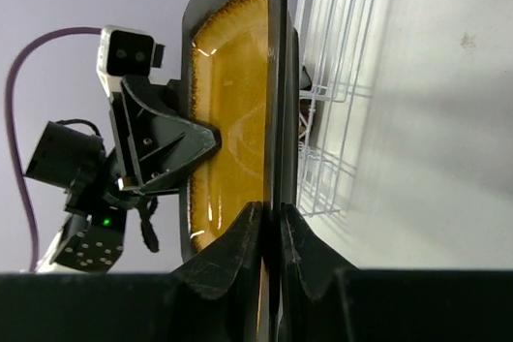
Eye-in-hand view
- From the fingertips, how far forward (along the gripper axis) is the black-amber plate at (240, 68)? Roughly is fine.
- approx. 10 centimeters
- Camera view: the black-amber plate at (240, 68) left or right of the gripper?
- left
